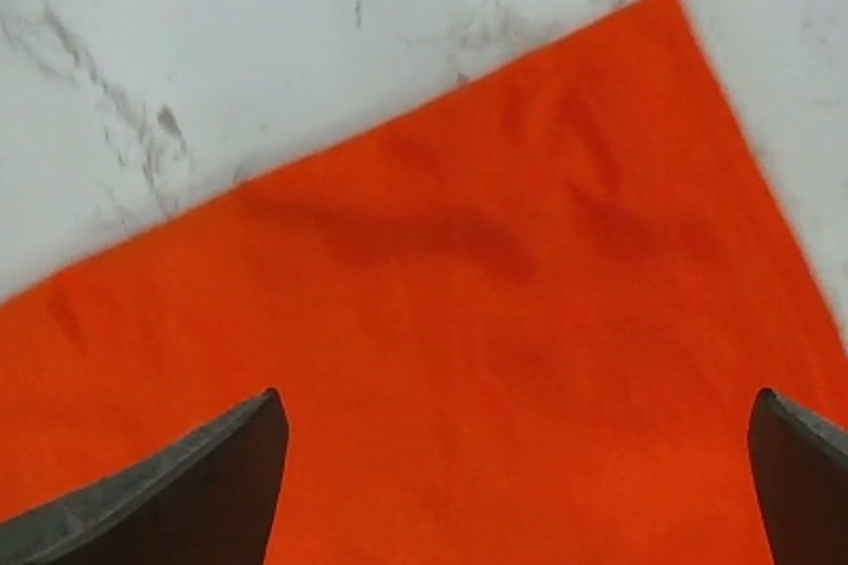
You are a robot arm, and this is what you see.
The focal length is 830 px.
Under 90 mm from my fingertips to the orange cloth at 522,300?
No
